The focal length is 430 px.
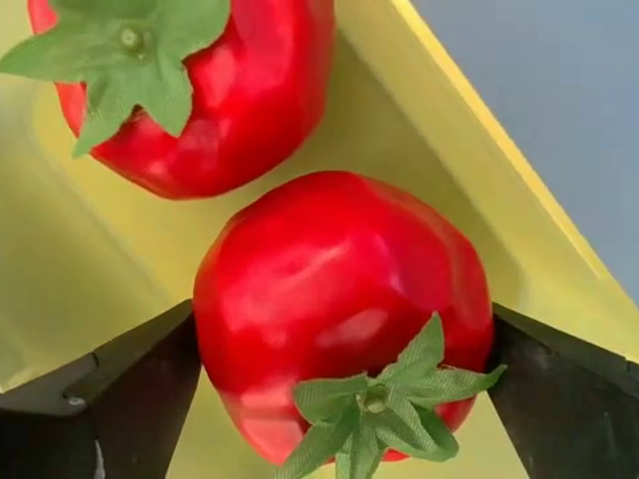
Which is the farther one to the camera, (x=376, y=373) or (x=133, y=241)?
(x=133, y=241)

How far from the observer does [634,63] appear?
0.409 ft

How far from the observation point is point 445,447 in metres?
0.076

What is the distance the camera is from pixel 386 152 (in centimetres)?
13.9

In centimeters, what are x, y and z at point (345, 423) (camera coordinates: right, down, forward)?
(0.4, 3.2, 7.4)

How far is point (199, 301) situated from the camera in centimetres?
9.2

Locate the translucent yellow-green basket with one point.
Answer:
(17, 253)

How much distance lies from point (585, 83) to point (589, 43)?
0.010 metres

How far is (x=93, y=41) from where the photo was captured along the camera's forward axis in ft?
0.253

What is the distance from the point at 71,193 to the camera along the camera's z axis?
16.3cm

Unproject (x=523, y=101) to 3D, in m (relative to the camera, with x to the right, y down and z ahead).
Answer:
(0.060, -0.041, 0.133)

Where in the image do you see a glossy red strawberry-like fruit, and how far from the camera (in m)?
[342,313], 0.075 m

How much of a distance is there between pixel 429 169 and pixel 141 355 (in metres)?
0.102

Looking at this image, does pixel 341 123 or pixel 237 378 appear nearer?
pixel 237 378

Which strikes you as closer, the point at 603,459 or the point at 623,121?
the point at 603,459

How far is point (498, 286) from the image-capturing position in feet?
0.486

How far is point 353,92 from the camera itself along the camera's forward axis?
0.134 m

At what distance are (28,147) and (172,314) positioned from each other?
0.116 meters

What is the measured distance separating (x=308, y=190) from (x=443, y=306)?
3.4 cm
